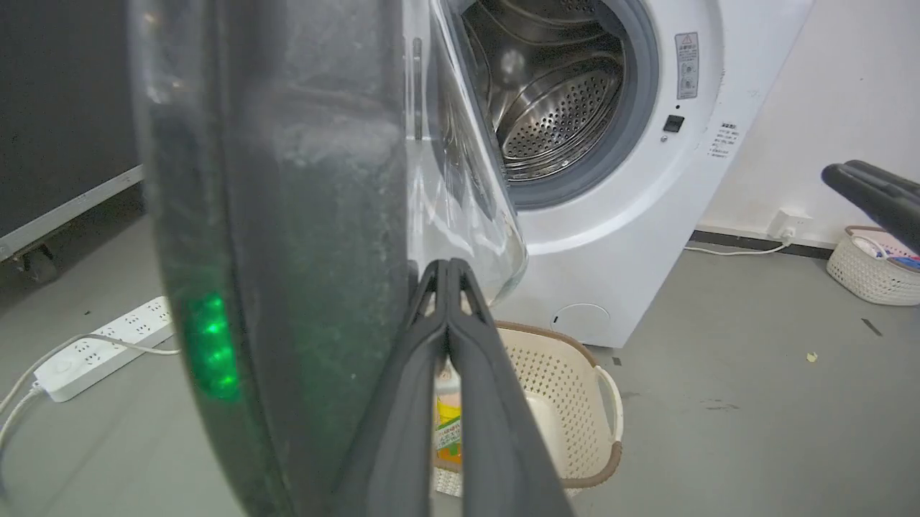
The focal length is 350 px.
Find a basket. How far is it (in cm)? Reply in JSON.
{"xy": [557, 370], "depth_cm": 60.2}
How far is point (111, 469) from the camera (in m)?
0.489
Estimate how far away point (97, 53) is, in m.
0.741
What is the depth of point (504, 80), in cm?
80.0
